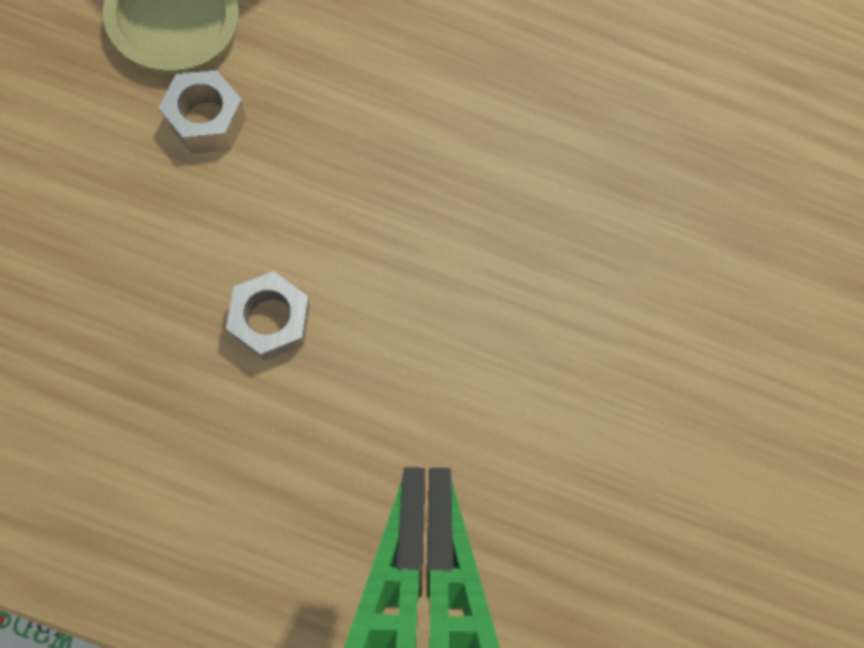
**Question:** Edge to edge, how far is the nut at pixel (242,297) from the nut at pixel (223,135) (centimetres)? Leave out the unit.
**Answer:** 6

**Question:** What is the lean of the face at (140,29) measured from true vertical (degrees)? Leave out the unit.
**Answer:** 89

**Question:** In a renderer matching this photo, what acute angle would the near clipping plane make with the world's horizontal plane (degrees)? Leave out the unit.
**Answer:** 15

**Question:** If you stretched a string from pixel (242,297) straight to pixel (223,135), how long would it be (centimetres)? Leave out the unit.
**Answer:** 6

